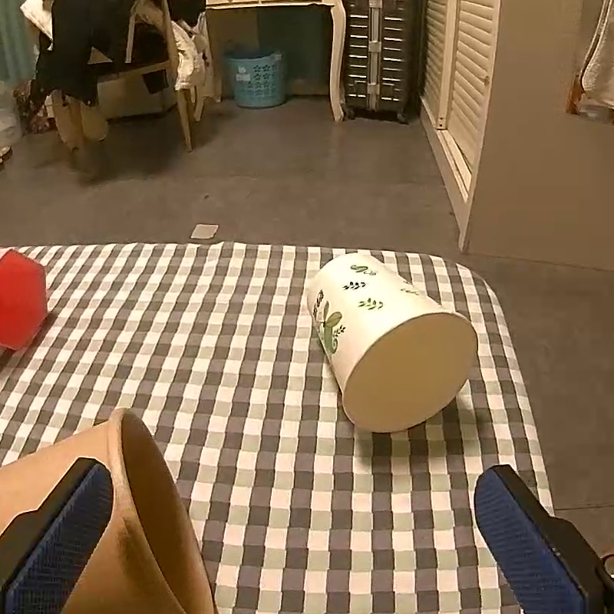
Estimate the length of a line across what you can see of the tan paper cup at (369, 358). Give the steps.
Real span ≈ 6.2 cm
Opposite edges: (342, 400), (415, 289)
Apparent span = √((415 - 342)² + (400 - 289)²) = 133 px
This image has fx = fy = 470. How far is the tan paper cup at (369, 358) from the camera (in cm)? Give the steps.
Depth = focal length × real span / apparent span = 470 × 6.2 / 133 = 21.9 cm
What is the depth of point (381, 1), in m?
1.680
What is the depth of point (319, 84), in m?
2.289
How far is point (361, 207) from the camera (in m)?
1.477
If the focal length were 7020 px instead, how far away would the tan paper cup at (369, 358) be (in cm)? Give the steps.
Depth = focal length × real span / apparent span = 7020 × 6.2 / 133 = 327.2 cm
